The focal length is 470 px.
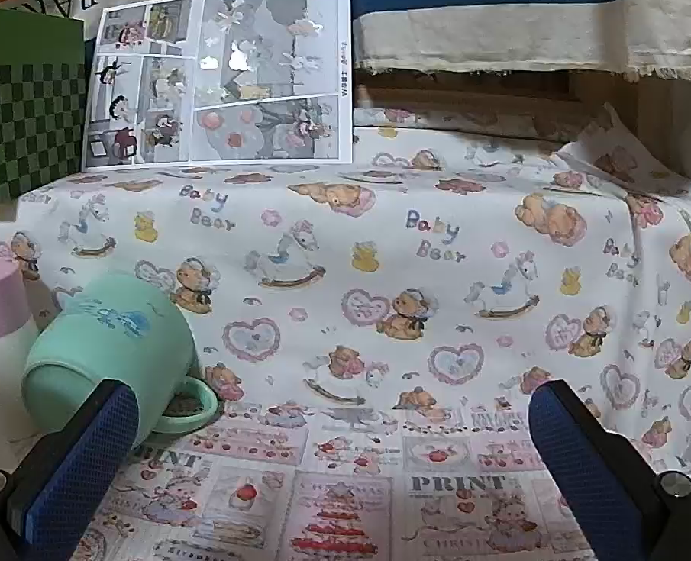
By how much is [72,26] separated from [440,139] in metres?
0.324

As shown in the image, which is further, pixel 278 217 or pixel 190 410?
pixel 190 410

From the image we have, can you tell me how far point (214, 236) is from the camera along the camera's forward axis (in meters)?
0.269

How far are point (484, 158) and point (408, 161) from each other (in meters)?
0.061

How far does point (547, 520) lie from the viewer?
8.25 inches

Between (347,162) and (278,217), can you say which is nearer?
(278,217)

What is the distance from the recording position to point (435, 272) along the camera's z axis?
27.1 cm

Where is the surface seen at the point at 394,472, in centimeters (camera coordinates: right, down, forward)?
(2.8, 11.1, 25.5)

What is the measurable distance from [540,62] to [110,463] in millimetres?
306

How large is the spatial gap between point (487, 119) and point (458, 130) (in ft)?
0.097

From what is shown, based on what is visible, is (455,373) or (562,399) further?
(455,373)

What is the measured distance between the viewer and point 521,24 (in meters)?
0.255

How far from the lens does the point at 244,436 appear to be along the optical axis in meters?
0.283

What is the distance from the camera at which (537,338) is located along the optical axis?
289mm

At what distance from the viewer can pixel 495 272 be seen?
0.888 ft

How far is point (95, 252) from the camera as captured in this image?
275 millimetres

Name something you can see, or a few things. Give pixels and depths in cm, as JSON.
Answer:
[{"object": "mint green mug", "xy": [109, 342], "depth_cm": 22.8}, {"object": "cartoon-print cloth", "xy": [374, 533], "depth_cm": 21.0}]

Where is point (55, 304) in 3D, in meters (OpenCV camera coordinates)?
(-0.209, 0.020, 0.293)
